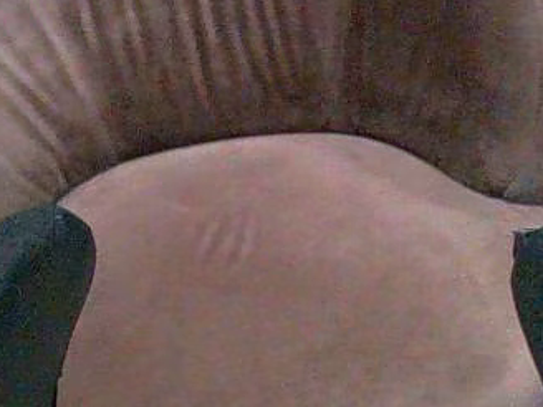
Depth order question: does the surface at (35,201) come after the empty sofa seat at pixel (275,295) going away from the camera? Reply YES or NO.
YES.
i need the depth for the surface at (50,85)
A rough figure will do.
Looks like 0.81 m.
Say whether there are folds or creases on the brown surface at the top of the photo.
Yes, there are.
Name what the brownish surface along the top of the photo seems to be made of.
Leather or a leather-like material
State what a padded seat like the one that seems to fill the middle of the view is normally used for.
It is normally used for sitting on.
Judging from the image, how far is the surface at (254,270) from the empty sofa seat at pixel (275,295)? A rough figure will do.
I get 0.04 m.
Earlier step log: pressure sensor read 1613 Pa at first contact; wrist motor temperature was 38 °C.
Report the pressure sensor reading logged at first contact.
The pressure sensor read 1613 Pa at first contact.
